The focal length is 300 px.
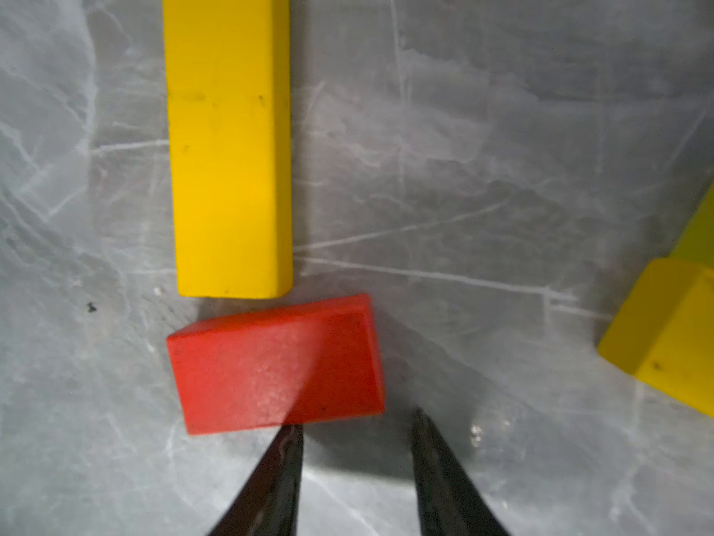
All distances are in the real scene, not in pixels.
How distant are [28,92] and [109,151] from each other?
1.26 inches

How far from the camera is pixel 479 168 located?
0.087 metres

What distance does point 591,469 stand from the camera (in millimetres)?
97

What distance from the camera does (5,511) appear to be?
11.3cm

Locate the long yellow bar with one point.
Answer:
[228, 152]

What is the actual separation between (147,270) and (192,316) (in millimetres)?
21

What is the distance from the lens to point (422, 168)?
8.8 centimetres

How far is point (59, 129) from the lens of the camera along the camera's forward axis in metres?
0.092

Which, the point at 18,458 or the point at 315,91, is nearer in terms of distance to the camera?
the point at 315,91

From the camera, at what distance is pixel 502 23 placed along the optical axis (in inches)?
3.21

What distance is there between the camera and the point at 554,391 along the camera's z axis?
94mm

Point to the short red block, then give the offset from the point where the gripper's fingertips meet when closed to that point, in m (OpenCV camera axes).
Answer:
(278, 367), offset (-0.019, -0.023, -0.012)

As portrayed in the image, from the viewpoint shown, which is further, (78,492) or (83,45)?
(78,492)

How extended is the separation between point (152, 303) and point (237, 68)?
7.4cm

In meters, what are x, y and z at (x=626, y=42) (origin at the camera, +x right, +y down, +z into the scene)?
(0.070, -0.055, 0.081)

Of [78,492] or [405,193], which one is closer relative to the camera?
[405,193]

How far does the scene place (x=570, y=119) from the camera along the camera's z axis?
0.084 metres

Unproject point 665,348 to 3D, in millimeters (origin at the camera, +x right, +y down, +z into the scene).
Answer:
(75, 18, 77)
